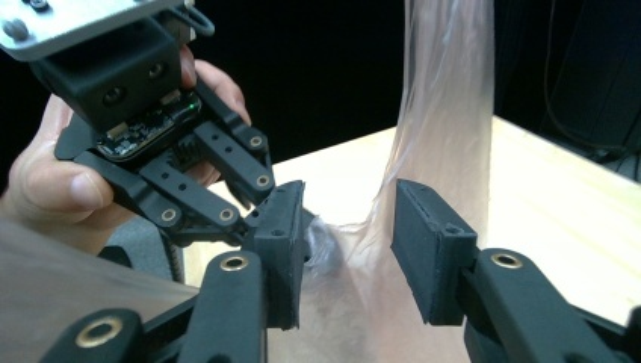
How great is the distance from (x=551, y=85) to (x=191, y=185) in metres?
1.650

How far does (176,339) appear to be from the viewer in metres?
0.060

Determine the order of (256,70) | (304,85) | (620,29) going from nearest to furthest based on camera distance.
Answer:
(256,70)
(304,85)
(620,29)

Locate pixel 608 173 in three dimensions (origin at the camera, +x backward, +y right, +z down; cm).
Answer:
(-46.7, 41.3, -1.2)

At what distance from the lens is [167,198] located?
0.137 meters

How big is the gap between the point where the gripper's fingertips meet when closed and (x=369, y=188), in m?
0.392

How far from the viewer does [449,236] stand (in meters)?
0.072

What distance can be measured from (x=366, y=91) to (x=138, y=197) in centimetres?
116.8

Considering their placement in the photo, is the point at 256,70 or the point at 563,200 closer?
the point at 563,200

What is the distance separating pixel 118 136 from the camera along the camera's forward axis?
0.141 meters

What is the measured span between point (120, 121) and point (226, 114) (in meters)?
0.045

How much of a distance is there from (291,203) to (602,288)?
0.394 metres

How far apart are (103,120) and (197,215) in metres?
0.056

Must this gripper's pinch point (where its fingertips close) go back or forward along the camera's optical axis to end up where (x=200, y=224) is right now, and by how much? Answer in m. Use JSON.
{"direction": "forward", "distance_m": 0.020}

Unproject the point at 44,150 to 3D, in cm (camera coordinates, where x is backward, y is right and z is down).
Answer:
(-14.2, -12.0, -1.3)

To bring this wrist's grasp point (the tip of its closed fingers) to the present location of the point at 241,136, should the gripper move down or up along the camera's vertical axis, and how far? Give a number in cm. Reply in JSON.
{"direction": "up", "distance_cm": 2.7}

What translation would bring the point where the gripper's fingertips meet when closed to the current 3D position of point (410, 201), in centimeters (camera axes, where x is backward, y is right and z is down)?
(2.0, 1.7, -0.1)

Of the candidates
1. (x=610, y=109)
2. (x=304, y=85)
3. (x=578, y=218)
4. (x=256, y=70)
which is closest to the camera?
(x=578, y=218)

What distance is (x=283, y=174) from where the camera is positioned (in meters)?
0.555

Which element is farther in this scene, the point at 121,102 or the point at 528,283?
the point at 121,102

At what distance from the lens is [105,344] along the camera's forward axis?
1.92 inches

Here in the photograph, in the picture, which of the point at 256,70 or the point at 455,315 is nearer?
the point at 455,315

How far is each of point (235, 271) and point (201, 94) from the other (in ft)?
0.389

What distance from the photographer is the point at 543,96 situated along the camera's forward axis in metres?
1.402

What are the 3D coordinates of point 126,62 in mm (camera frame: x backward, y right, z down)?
(-127, -76, -46)

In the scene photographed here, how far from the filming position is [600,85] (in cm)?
126.7

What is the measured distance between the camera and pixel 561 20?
4.070 feet
